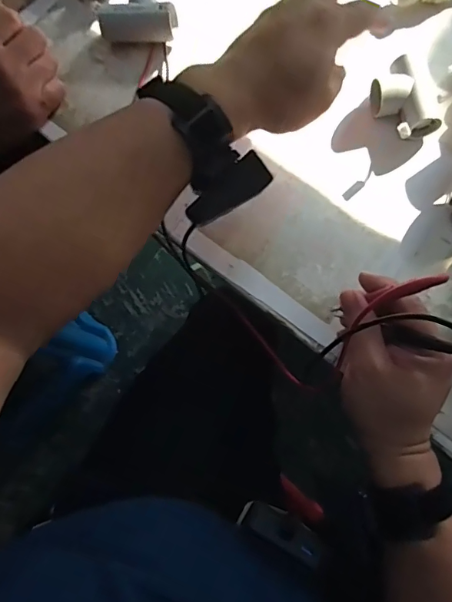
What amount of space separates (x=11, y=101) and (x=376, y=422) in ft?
1.411

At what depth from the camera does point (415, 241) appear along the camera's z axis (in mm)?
407

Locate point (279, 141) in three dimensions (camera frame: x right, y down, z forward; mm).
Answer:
(57, -160, 454)

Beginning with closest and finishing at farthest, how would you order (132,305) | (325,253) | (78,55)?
(325,253)
(78,55)
(132,305)

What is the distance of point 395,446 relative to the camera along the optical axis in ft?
1.002

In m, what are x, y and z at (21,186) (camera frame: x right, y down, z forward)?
(-0.114, -0.064, 0.268)

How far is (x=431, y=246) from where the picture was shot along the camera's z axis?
403mm

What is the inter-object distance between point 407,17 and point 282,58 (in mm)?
246

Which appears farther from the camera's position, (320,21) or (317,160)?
(317,160)

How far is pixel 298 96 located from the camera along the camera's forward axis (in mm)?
338

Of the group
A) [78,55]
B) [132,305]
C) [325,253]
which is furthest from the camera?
[132,305]

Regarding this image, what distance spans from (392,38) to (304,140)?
6.03 inches

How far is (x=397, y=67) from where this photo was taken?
0.434 meters

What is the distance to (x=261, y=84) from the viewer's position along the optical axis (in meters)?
0.326

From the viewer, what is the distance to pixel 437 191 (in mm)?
419

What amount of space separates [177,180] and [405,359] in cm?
20.8

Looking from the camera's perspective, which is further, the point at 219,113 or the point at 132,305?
the point at 132,305

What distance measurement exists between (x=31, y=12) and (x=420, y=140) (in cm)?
43.8

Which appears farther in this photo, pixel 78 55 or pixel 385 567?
pixel 78 55

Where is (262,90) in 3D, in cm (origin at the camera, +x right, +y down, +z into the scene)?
(2.9, -15.2, 32.8)

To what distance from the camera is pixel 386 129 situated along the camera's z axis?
44.3cm

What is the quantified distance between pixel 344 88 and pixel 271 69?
0.168 m

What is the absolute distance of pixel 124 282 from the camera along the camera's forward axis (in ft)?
3.997
